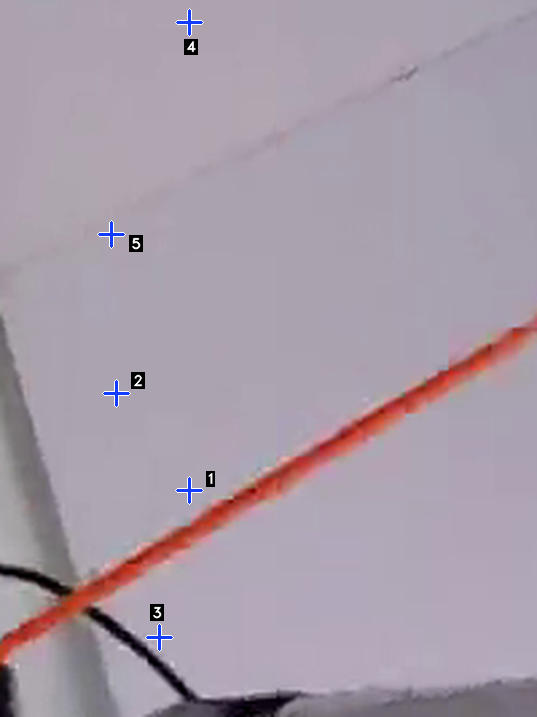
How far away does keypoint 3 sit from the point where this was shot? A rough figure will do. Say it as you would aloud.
nine hundred fourteen millimetres
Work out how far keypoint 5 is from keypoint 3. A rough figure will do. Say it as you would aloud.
three hundred fifty-nine millimetres
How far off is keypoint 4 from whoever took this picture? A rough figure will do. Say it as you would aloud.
seven hundred five millimetres
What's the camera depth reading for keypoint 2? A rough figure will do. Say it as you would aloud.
nine hundred fifty-one millimetres
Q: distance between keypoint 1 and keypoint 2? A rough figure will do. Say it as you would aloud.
one hundred eleven millimetres
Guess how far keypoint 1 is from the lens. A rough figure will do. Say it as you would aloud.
nine hundred fifteen millimetres
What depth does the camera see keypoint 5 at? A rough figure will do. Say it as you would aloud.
nine hundred sixty-five millimetres
